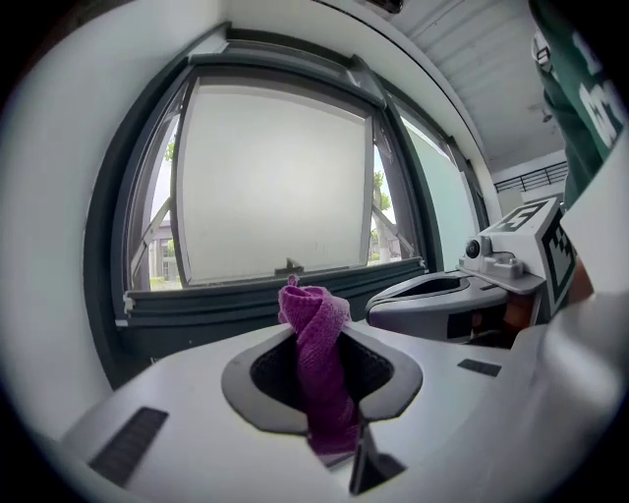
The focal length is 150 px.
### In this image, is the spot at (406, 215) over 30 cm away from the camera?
yes

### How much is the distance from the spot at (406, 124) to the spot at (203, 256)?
approximately 111.0 cm

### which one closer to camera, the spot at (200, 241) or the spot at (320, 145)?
the spot at (200, 241)

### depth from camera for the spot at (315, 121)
approximately 46.7 cm

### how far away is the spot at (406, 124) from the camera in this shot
approximately 59.0 cm

